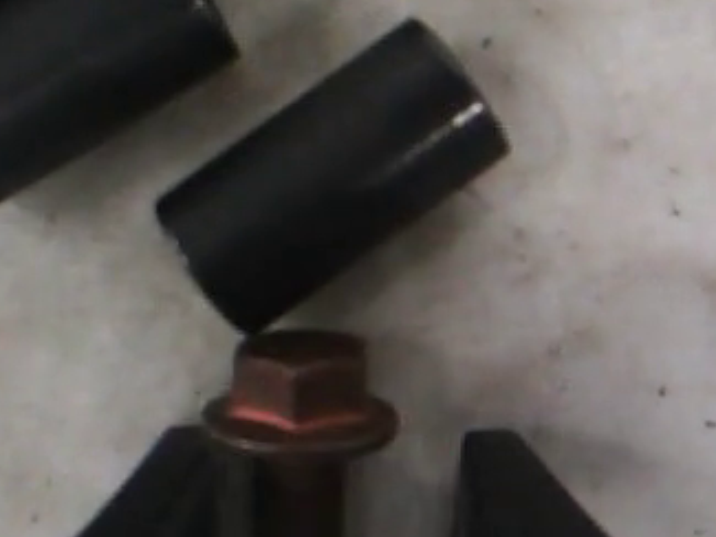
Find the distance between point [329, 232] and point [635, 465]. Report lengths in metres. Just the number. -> 0.046
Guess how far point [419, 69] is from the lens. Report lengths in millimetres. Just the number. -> 104
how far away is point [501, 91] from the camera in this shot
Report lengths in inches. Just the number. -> 4.7
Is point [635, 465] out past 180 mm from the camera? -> no
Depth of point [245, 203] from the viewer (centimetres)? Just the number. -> 10.6
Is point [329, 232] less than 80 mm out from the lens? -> no
